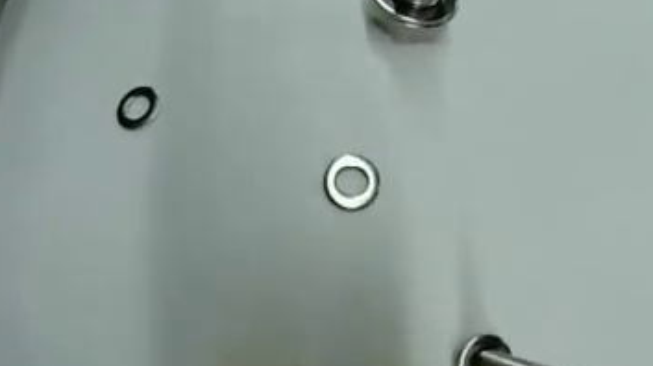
Does the silver washer at x=348, y=202 measure wider than 0.8 cm across? Return a boolean. true
